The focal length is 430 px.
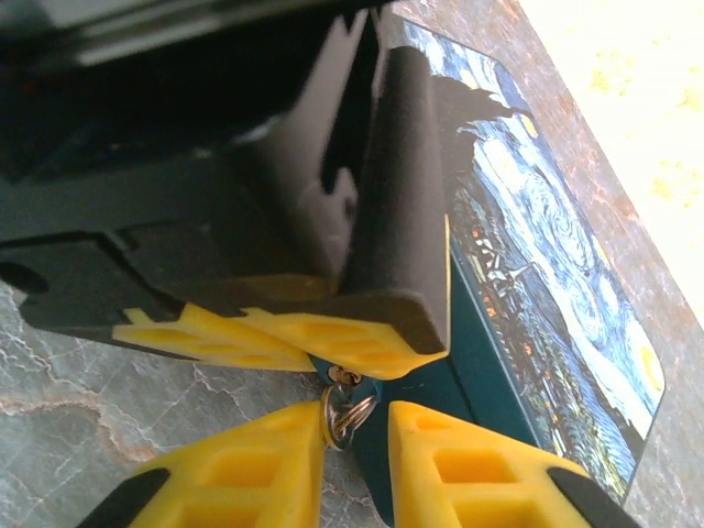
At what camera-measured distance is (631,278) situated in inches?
15.77

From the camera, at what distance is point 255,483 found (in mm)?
74

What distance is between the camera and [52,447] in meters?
0.122

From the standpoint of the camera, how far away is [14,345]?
126mm

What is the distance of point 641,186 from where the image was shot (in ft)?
1.609

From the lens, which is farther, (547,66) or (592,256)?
(547,66)

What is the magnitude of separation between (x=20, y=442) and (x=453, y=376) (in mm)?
122

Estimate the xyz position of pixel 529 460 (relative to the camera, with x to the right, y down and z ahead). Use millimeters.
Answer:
(27, 31, 67)

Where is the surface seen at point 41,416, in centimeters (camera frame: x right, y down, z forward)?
(-9.1, 4.5, 12.3)

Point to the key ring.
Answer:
[348,414]

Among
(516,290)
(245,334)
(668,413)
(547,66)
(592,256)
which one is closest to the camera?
(245,334)

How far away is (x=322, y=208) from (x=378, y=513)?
16.5cm

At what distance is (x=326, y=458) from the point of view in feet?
0.550

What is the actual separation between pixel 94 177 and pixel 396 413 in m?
0.069

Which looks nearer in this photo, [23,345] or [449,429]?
[449,429]

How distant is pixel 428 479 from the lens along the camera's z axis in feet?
0.205

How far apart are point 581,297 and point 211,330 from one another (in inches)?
6.08

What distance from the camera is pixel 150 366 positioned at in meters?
0.144
